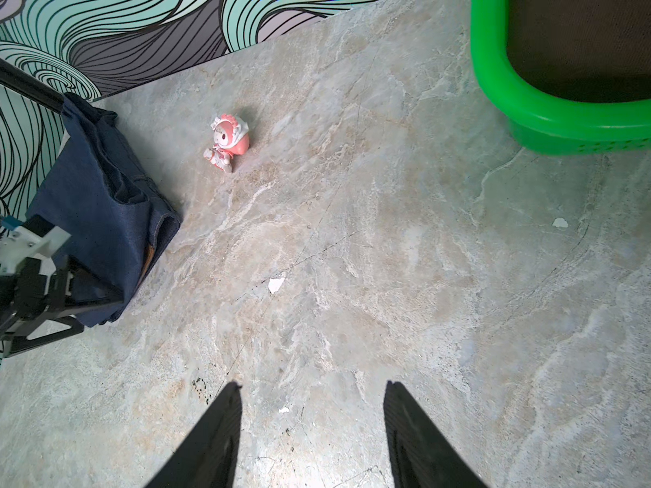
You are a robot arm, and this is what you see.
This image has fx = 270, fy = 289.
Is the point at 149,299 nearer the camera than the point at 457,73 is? no
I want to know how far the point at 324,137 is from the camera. about 0.304 m
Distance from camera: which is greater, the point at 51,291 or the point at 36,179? the point at 36,179
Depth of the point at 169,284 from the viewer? about 0.346 m
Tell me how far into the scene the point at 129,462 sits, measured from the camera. about 0.313 m
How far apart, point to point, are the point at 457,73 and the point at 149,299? about 0.433 m
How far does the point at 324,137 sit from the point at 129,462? about 0.422 m
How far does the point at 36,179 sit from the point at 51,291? about 0.444 m
